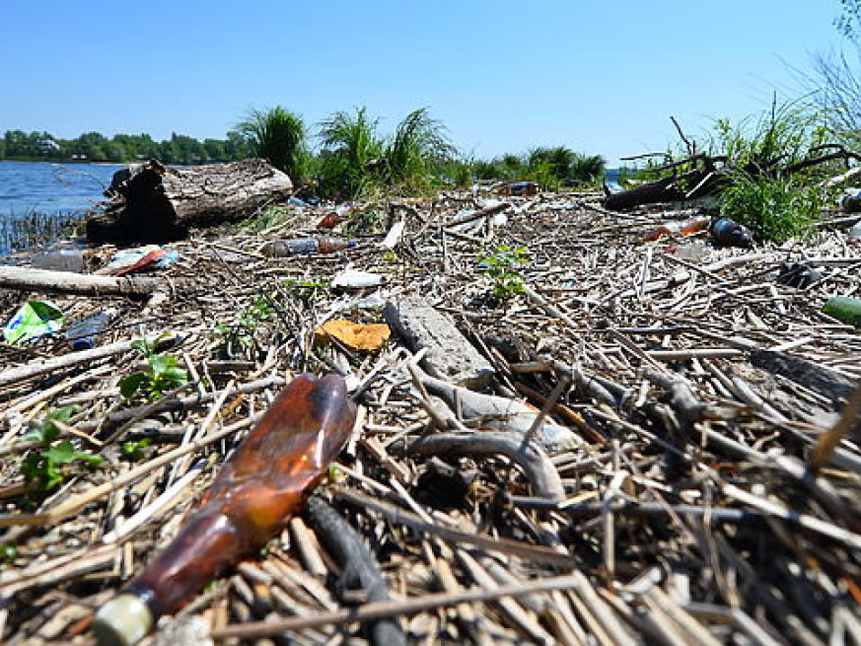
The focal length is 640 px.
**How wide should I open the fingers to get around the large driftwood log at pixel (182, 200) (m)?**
Approximately 0.28 m

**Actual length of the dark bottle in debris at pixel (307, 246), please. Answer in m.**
Approximately 0.33 m

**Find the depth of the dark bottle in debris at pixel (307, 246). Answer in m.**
Approximately 2.30 m

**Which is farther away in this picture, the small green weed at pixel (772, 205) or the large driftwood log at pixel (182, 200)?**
The large driftwood log

